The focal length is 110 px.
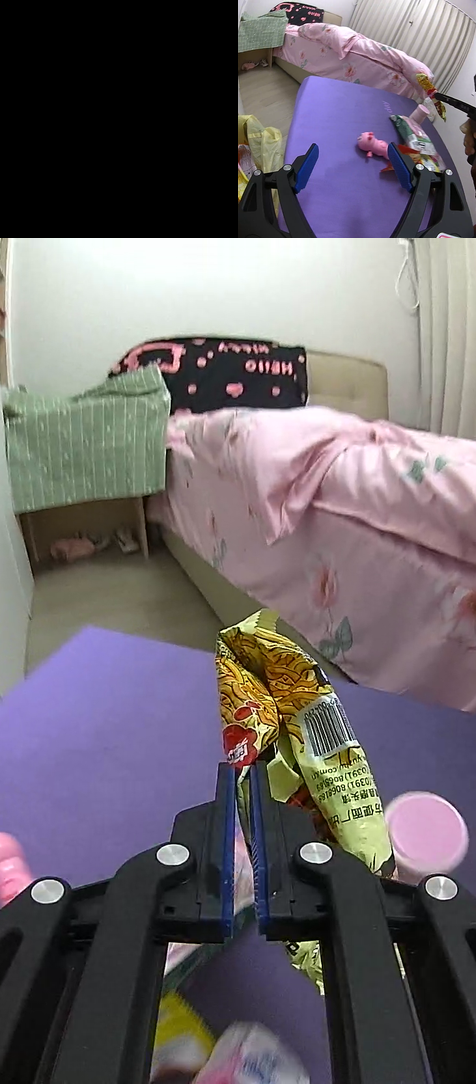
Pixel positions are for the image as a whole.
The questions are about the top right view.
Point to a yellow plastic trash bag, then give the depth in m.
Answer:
[262,135], 0.154 m

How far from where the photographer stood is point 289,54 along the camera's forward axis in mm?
995

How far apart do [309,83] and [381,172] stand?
0.33m

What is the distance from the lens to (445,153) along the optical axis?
0.33m

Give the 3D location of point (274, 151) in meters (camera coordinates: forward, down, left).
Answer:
(0.145, 0.056, 0.137)

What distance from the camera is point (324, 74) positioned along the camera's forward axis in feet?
2.82

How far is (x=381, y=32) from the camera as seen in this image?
1.94 metres

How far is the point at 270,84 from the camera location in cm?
97.2

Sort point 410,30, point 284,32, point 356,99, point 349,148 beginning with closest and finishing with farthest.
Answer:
point 349,148 → point 356,99 → point 284,32 → point 410,30

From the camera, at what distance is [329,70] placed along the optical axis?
2.685 ft

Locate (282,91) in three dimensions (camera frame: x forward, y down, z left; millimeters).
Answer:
(977, -285, 778)

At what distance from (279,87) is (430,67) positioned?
257.8cm

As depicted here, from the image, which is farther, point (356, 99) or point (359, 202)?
point (356, 99)

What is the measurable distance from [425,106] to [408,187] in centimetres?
209.7

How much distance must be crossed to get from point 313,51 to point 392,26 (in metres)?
2.05

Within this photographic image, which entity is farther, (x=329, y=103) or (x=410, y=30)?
(x=410, y=30)

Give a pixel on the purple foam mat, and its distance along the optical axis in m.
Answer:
[339, 117], 0.276 m

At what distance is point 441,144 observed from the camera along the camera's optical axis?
0.36 meters

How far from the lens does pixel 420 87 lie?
0.55m
